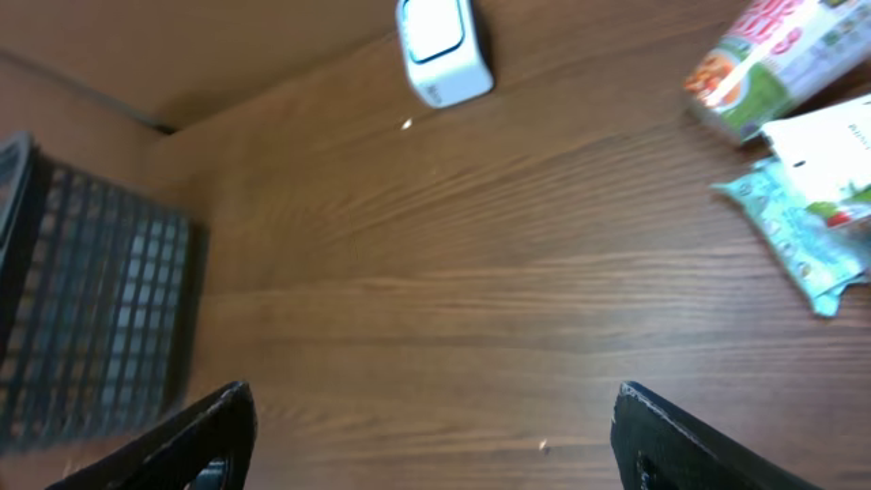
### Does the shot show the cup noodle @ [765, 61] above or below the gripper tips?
above

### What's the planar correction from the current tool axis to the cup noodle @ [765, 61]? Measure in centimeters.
right: 23.7 centimeters / up: 5.9 centimeters

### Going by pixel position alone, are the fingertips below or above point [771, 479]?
above

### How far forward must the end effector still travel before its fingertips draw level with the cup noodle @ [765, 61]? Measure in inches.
10.6 inches

